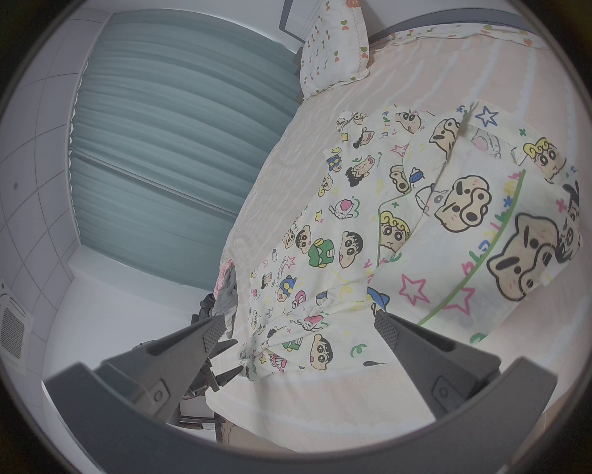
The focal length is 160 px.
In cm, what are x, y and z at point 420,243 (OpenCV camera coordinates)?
(9.9, 0.5, 10.8)

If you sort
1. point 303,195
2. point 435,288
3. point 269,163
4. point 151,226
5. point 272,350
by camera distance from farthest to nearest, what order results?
point 151,226 > point 269,163 > point 303,195 > point 272,350 > point 435,288

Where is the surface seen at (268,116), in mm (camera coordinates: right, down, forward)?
(-247, -1083, 1216)

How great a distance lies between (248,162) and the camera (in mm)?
1437

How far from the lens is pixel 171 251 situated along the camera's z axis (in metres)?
1.822

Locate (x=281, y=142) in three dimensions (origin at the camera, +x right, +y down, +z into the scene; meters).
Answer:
(-0.097, -0.645, 0.986)

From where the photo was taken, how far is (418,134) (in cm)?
14.5

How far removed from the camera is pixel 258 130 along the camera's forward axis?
1.275 m

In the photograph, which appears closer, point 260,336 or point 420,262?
point 420,262

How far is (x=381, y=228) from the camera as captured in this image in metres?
0.166

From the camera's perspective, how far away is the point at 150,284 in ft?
6.261

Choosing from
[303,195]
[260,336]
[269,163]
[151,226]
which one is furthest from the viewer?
[151,226]

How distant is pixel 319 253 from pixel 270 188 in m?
0.574

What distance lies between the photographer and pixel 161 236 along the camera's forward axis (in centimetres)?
166.0

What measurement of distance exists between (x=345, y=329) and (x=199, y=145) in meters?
1.715

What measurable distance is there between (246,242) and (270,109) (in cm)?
123.7

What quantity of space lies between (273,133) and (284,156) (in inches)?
32.05

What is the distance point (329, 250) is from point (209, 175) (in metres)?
1.612

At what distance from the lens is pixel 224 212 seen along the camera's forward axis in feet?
5.534

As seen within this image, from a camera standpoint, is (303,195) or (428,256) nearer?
(428,256)

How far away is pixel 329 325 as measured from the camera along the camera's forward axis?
0.610ft

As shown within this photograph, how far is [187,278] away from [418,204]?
2.806 meters

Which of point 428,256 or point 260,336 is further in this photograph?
point 260,336
